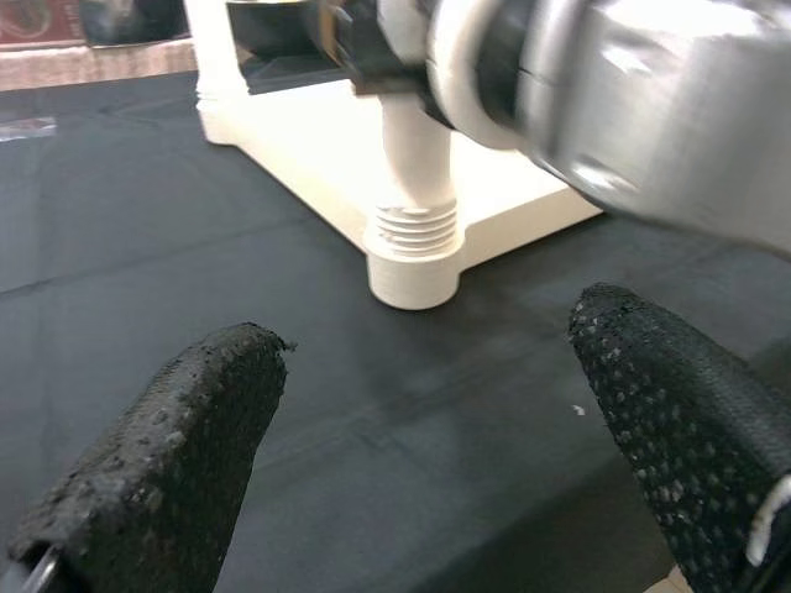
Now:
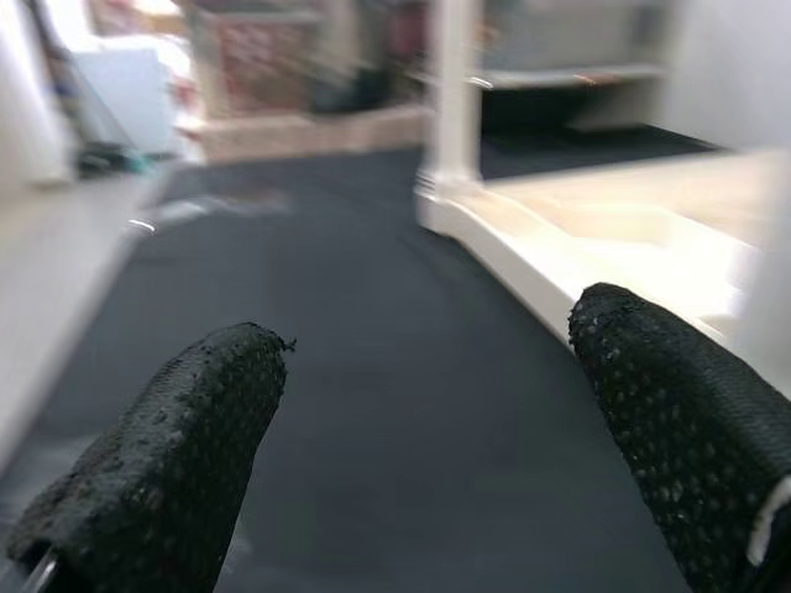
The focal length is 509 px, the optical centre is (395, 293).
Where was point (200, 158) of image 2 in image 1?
out of view
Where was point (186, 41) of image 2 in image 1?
out of view
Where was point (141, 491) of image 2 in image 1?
on the gripper
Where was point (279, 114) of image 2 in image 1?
[53, 43]
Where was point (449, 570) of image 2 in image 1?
hidden
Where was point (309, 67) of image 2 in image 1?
out of view
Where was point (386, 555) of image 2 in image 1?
hidden
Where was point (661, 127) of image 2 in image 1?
hidden
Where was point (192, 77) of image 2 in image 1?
out of view
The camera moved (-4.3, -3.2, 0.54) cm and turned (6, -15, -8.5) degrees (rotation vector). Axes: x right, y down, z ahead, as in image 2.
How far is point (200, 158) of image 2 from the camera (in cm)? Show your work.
Same point in image 1: out of view, so can't triangulate
Depth by eye ≈ 104.1 cm
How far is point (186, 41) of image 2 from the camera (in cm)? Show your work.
Same point in image 1: out of view, so can't triangulate
Depth by eye ≈ 100.9 cm
